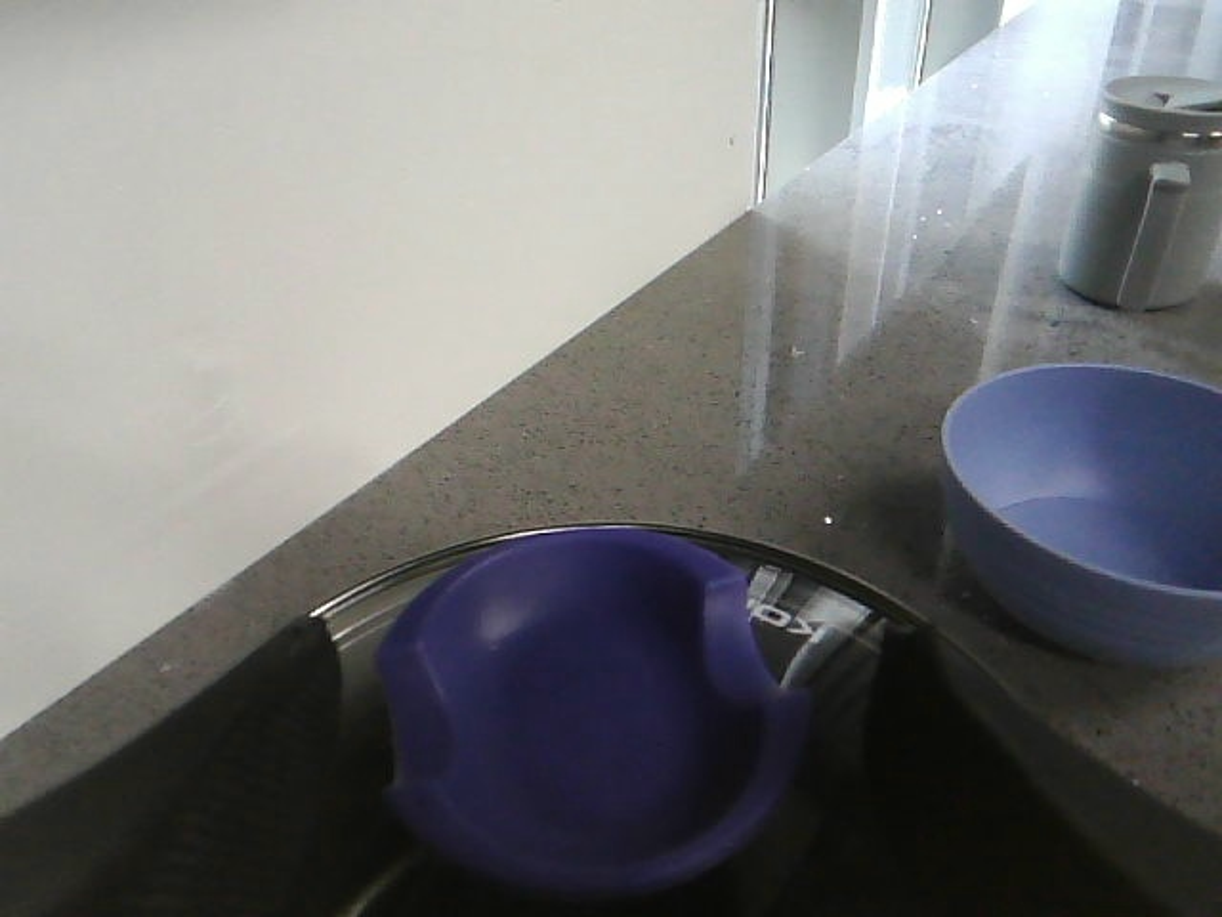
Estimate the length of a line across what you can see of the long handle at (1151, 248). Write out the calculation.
True size ≈ 9.4 cm
Opposite edges: (1136, 310), (1173, 163)
Apparent size = √((1173 - 1136)² + (310 - 163)²) = 152 px
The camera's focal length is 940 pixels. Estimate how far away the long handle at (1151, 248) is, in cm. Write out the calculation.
Depth = focal length · true size / apparent size = 940 · 9.4 / 152 = 58.1 cm
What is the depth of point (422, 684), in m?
0.131
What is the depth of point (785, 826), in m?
0.157
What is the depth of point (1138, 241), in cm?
57.5
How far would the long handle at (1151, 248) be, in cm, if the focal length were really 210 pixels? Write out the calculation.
Depth = focal length · true size / apparent size = 210 · 9.4 / 152 = 13.0 cm
